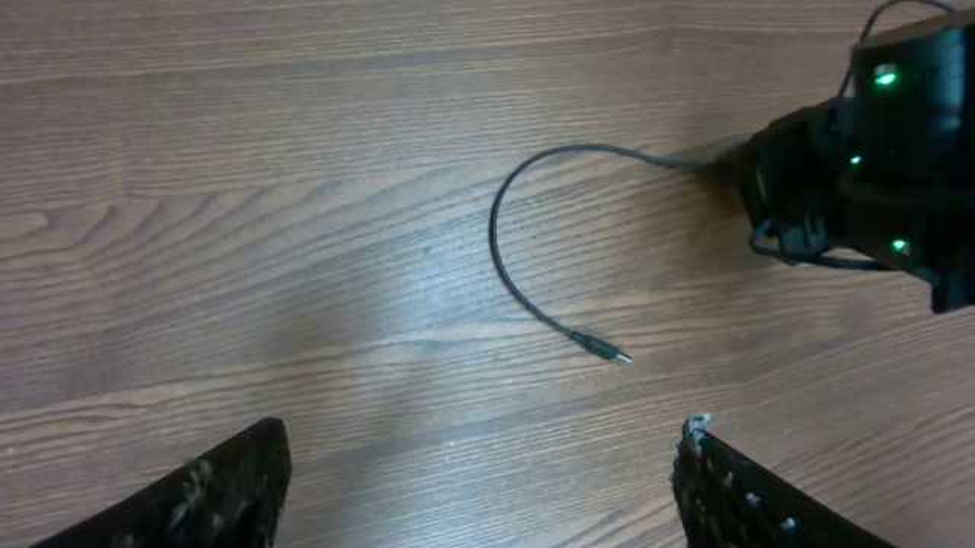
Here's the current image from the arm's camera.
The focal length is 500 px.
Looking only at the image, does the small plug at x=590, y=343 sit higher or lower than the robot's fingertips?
higher
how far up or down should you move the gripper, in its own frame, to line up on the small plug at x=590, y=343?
143mm down
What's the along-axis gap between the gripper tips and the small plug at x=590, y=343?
248mm
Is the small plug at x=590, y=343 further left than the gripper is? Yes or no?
no
